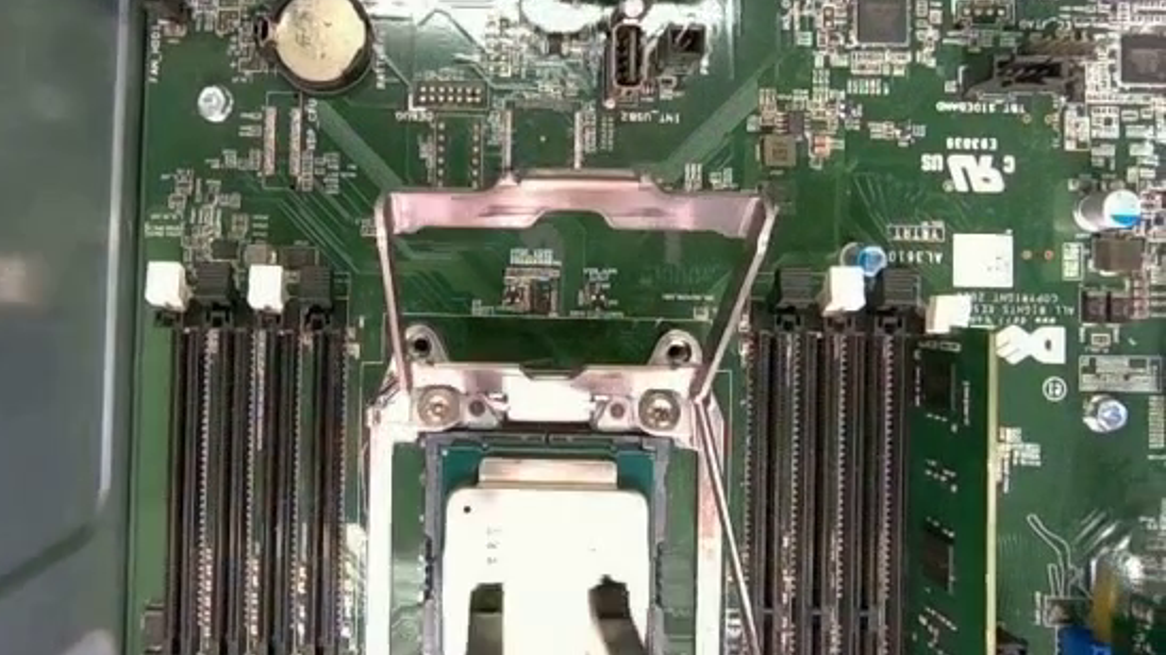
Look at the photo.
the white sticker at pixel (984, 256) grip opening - 0.014 metres
